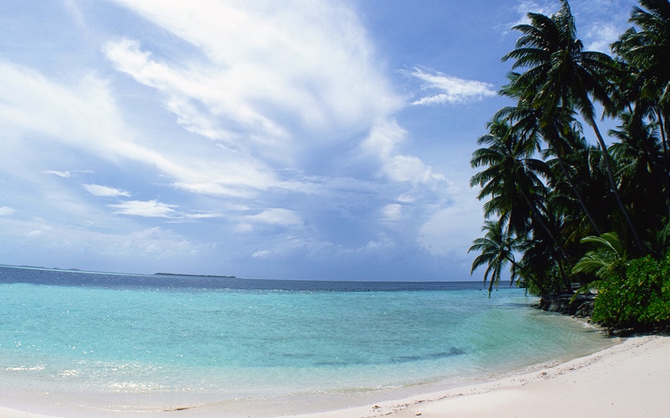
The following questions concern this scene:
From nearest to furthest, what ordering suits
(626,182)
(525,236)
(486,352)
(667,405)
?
(667,405)
(486,352)
(626,182)
(525,236)

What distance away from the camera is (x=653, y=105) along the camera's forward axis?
59.7 feet

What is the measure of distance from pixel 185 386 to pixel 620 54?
21.9 meters

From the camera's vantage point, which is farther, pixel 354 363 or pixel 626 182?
pixel 626 182

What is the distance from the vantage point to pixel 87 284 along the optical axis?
56312mm

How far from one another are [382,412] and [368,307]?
24.7 m

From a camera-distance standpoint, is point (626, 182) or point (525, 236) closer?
point (626, 182)

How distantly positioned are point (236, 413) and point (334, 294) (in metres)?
47.8

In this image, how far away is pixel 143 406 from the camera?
6.49m

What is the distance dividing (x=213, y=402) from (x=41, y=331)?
10523 millimetres

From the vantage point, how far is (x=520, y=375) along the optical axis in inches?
345

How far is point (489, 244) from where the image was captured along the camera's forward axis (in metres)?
32.1

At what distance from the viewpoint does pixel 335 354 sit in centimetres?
1136

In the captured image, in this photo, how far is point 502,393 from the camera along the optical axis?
6.87 meters

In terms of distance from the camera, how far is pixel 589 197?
74.1 feet

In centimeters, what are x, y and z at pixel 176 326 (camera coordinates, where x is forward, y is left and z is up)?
(1637, 664, -491)

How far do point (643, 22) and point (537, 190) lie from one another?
11.1 metres

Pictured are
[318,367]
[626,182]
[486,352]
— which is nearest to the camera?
[318,367]

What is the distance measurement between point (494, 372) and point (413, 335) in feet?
19.8

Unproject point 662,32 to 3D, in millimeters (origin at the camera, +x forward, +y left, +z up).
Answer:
(15587, -11827, 6406)

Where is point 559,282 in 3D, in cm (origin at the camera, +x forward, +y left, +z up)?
(3011, -1614, -532)

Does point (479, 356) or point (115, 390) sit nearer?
point (115, 390)

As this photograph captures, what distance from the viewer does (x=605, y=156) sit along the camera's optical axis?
16.7 m
